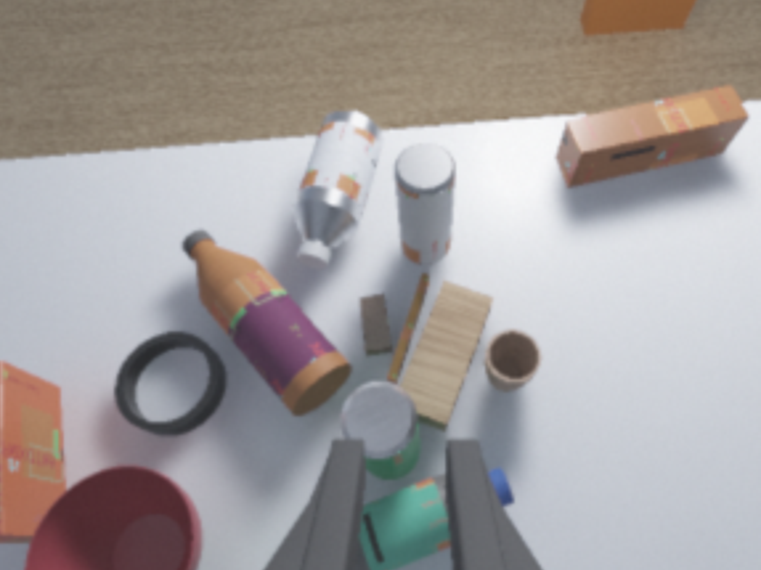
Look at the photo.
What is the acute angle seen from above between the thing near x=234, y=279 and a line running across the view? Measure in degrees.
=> 49
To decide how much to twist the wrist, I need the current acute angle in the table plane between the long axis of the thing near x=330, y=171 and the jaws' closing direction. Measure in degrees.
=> 79
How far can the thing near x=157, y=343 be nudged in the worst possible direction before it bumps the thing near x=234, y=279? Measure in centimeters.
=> 1.9
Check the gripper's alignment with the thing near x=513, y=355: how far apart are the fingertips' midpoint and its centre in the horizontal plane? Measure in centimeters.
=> 15.6
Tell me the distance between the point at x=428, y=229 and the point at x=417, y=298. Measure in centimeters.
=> 7.1
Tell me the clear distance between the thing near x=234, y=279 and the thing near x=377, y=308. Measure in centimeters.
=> 2.3
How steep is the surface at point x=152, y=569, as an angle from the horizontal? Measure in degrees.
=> 1
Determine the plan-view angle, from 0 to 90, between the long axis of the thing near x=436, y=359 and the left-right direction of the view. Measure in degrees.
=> 67
